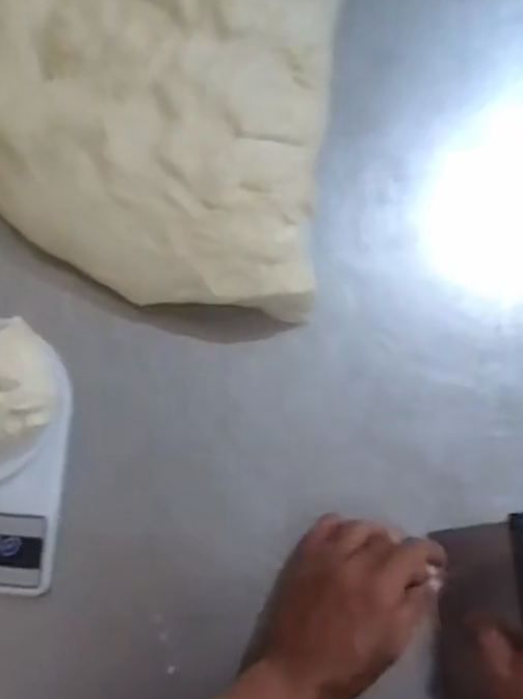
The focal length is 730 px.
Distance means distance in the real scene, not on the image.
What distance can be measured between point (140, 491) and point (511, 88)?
0.52 m

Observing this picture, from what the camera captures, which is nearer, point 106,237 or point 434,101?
point 106,237

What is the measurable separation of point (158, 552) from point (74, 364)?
17.2 centimetres

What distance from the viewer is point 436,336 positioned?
66.2 centimetres

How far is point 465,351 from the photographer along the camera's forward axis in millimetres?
654

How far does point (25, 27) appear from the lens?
2.197 ft

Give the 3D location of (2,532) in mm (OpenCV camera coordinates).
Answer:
(-203, 143, 554)

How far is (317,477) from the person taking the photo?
0.62m

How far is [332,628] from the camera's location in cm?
49.5

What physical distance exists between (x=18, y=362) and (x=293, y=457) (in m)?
0.24

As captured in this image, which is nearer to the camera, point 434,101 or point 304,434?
point 304,434

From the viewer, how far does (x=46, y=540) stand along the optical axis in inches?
21.88

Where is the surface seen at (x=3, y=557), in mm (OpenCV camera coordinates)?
(-201, 162, 551)

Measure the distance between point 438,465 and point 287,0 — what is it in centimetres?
42.5

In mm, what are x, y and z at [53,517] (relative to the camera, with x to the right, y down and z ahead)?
(-165, 133, 563)

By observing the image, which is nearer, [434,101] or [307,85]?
[307,85]

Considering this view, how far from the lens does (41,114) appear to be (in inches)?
24.05

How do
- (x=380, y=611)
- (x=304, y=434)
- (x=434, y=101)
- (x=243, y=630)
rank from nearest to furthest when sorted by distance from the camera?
1. (x=380, y=611)
2. (x=243, y=630)
3. (x=304, y=434)
4. (x=434, y=101)

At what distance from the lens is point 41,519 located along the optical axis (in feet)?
1.82

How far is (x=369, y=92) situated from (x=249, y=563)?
0.45m

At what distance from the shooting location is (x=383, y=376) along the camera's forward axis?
2.113 feet

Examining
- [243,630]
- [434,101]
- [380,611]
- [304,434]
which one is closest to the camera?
[380,611]

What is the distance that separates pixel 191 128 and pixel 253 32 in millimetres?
115
